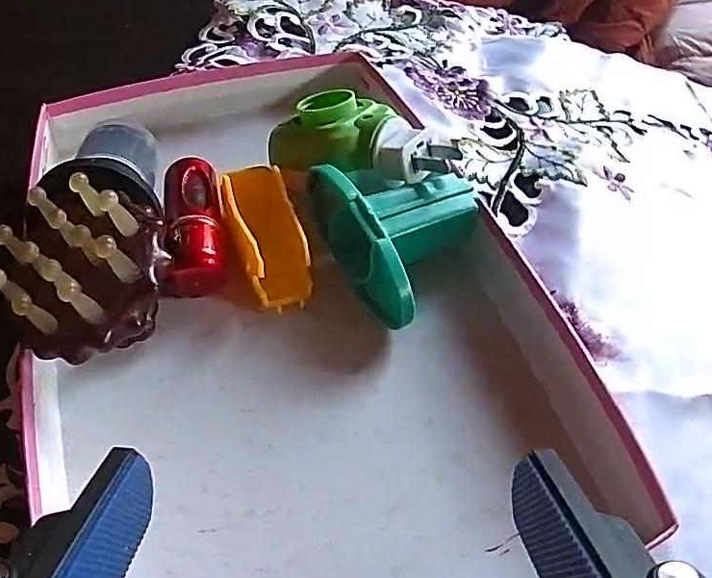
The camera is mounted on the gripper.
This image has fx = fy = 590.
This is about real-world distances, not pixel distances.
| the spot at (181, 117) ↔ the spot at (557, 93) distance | 26 cm. |
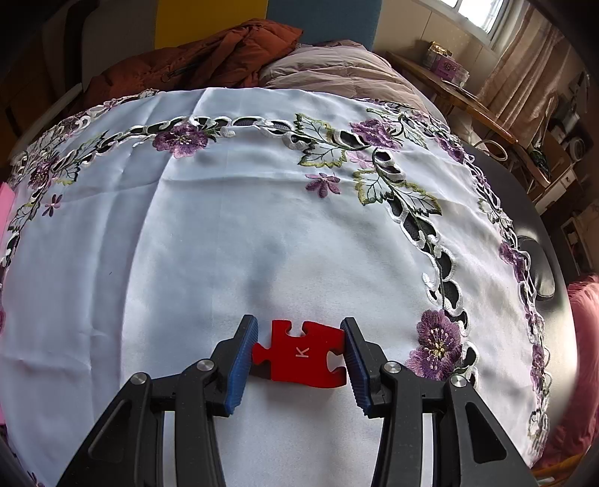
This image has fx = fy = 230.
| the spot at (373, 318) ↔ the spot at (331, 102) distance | 27 cm. |
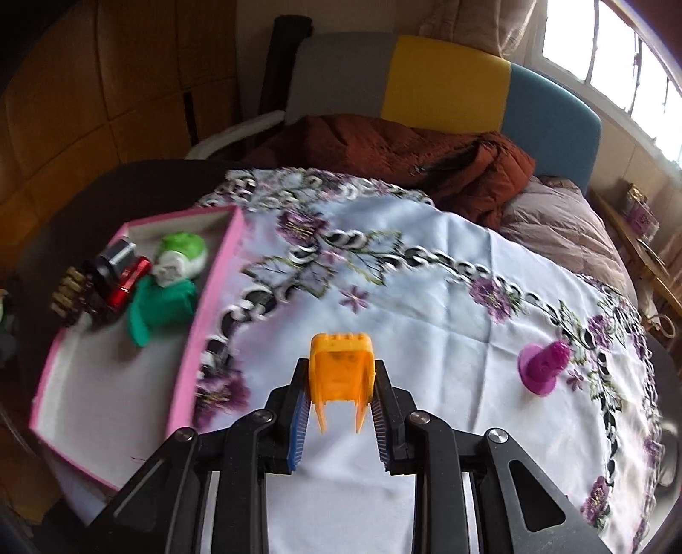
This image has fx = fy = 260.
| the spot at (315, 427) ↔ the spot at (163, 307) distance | 15 cm. |
